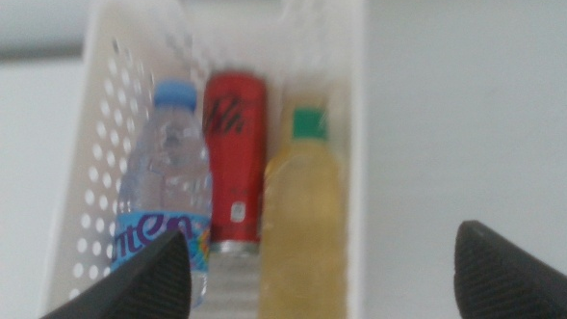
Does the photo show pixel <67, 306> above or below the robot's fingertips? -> below
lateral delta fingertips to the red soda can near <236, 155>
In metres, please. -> 0.059 metres to the left
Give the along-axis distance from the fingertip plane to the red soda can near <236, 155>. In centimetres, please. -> ~21.1 centimetres
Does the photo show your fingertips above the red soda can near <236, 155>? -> nope
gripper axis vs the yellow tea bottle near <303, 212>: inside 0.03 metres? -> nope
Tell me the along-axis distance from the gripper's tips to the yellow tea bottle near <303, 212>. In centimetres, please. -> ~15.5 centimetres
